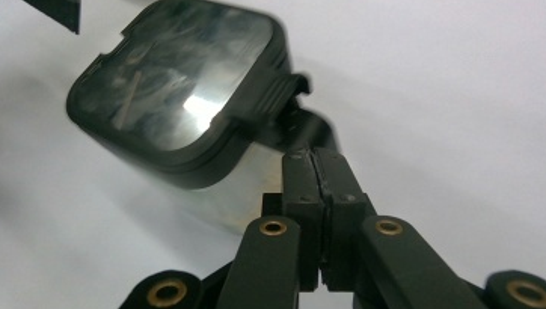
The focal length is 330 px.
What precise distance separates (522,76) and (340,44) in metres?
0.116

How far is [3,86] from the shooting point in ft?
0.983

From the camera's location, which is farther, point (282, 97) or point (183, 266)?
point (183, 266)

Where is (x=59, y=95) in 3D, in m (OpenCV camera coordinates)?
(-0.177, -0.049, 0.277)

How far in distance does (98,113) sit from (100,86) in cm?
1.4

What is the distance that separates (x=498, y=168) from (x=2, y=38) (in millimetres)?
445

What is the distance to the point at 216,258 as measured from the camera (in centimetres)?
17.5

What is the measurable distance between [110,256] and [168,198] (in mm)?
45

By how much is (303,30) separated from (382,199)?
14.8cm

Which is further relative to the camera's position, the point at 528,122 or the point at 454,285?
the point at 528,122

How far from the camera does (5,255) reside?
0.685 feet

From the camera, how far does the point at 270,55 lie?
119 millimetres

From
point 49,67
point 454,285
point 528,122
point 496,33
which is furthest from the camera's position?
point 49,67

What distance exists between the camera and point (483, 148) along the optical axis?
0.173 meters

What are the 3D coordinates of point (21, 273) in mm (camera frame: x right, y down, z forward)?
(-150, 71, 199)

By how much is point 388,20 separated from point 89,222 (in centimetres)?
24.6

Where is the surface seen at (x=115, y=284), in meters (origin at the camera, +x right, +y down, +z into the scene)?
(-0.087, 0.072, 0.182)

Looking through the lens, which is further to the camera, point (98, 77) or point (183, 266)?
point (183, 266)

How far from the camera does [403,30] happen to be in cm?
23.0

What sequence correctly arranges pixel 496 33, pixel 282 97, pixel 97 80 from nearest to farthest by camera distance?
1. pixel 282 97
2. pixel 97 80
3. pixel 496 33

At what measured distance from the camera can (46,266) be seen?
198 millimetres

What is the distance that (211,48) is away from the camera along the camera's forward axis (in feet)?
0.412

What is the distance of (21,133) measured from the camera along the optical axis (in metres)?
0.263
